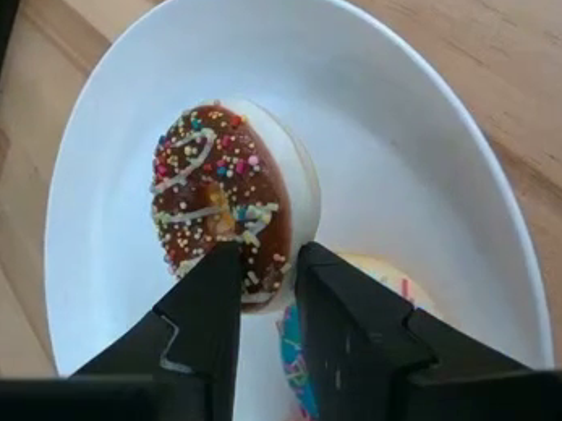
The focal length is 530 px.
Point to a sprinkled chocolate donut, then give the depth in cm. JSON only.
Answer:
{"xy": [219, 201], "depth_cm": 11.6}

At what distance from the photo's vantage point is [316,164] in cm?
16.0

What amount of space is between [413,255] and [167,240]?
0.064 m

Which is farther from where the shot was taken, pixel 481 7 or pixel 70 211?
pixel 70 211

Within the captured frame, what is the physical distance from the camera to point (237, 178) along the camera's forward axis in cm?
11.3

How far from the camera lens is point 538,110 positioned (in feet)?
0.409

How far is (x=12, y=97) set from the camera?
0.961 ft

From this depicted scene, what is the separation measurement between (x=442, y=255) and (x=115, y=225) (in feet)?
0.463

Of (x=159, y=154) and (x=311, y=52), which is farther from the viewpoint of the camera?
(x=311, y=52)

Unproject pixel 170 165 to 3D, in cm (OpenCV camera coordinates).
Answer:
(-2.6, -1.1, 12.4)

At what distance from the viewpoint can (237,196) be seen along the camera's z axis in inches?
4.47

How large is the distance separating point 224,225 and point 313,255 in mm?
25

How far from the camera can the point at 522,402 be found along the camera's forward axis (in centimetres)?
4.2

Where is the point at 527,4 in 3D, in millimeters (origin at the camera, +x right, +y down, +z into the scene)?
(56, -48, 124)

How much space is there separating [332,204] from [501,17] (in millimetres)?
65

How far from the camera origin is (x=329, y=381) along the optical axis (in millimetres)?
86

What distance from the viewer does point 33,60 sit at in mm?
275

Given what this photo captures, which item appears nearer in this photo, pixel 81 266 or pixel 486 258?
pixel 486 258

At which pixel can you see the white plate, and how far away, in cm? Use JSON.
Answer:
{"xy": [426, 135], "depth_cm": 13.0}
